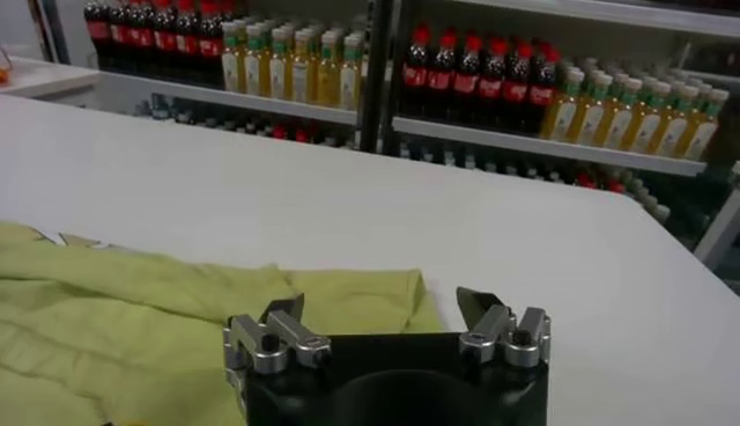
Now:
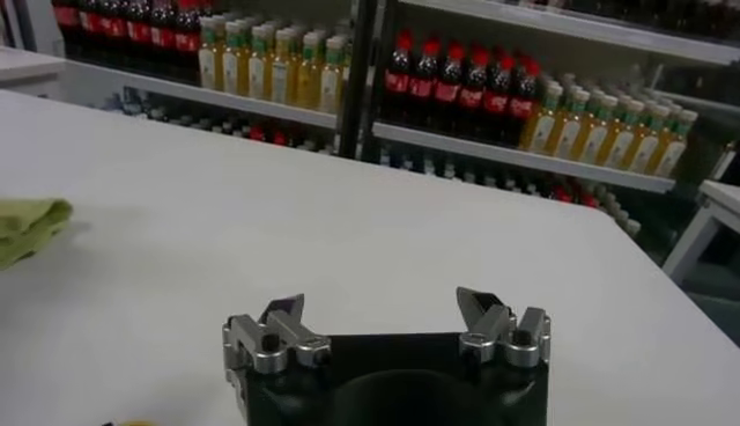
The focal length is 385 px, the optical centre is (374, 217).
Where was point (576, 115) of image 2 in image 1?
[599, 100]
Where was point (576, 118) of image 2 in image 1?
[599, 103]
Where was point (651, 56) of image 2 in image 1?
[677, 35]
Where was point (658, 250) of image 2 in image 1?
[689, 235]
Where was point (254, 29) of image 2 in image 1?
[274, 31]
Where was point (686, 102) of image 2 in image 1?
[717, 81]
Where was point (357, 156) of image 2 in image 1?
[377, 151]
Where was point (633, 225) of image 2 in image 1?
[662, 210]
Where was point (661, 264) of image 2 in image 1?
[693, 250]
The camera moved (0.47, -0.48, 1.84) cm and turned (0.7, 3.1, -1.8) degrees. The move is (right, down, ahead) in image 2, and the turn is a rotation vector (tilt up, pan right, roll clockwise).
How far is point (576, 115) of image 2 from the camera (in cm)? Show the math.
Match in image 1: (599, 100)
Lens distortion: small
Without the rotation = (599, 100) rotated by (-0.7, -3.1, 1.8) degrees = (575, 115)
Disparity in x = 575 - 576 = -1 px, too small to triangulate
Depth: about 106.6 cm
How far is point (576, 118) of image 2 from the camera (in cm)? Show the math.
Match in image 1: (599, 103)
Lens distortion: small
Without the rotation = (599, 103) rotated by (-0.7, -3.1, 1.8) degrees = (574, 118)
Disparity in x = 574 - 576 = -2 px, too small to triangulate
Depth: about 106.5 cm
